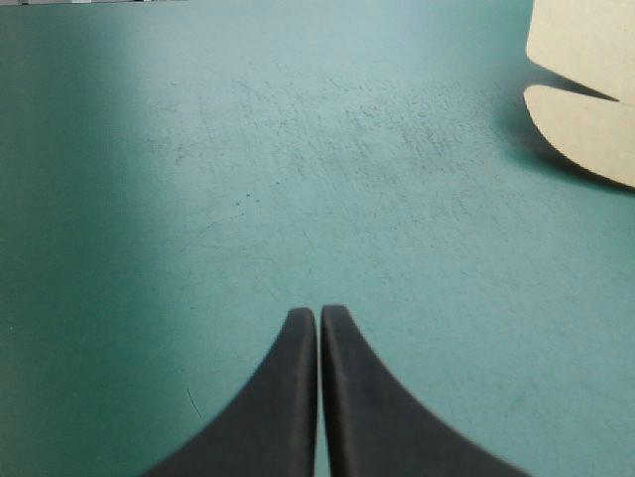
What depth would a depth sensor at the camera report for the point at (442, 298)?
0.34 meters
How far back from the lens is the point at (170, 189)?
0.41 meters
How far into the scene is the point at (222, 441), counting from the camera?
0.07 meters
